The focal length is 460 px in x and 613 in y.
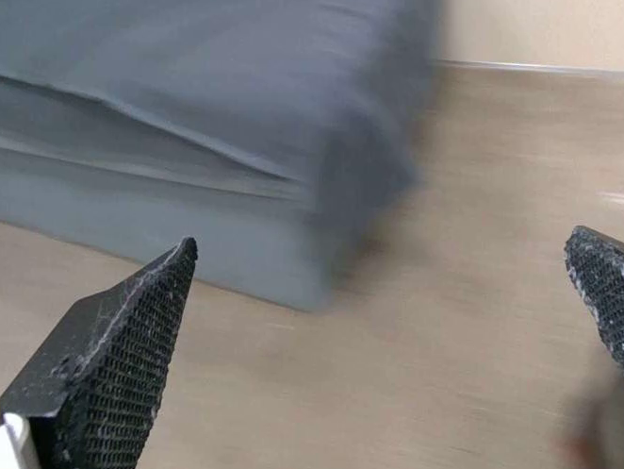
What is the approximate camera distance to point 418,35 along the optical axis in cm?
80.5

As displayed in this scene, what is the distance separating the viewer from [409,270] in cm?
75.9

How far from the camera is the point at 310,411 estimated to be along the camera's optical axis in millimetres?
625

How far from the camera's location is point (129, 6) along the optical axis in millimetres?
880

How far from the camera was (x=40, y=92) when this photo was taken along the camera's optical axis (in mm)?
713

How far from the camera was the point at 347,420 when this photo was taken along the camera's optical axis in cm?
60.8

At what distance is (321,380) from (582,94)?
0.822 meters

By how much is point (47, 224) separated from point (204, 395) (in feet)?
1.702

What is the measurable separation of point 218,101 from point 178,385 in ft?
1.040

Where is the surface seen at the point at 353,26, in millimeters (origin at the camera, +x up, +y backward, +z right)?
(228, -667, 62)

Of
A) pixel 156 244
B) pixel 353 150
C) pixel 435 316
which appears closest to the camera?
pixel 353 150

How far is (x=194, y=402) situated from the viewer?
0.666 metres

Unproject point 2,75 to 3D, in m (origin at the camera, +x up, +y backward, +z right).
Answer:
(0.186, -0.742, -0.482)

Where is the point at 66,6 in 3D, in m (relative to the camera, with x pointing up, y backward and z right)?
(0.344, -0.942, -0.491)

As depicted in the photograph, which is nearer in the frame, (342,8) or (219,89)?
(219,89)

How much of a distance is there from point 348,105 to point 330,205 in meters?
0.096

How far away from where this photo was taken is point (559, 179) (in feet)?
2.783

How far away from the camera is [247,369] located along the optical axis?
686 millimetres

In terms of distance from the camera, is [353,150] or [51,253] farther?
[51,253]

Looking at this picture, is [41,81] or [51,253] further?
[51,253]

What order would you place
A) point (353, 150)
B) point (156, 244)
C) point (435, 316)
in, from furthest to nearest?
1. point (156, 244)
2. point (435, 316)
3. point (353, 150)

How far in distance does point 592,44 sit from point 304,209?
2.854 ft

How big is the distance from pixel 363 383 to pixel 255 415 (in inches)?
5.85
